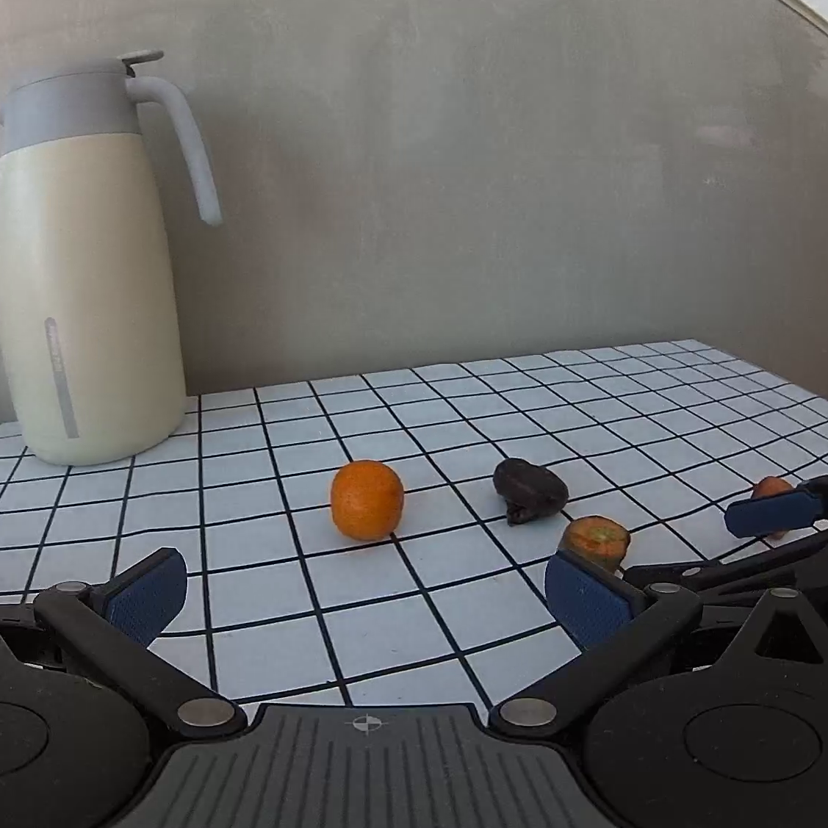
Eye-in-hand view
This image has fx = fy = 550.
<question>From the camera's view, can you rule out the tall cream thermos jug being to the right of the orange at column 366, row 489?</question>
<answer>yes</answer>
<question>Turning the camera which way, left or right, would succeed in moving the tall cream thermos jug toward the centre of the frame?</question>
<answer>left</answer>
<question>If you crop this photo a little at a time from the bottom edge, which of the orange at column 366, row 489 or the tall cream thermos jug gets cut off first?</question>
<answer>the orange</answer>
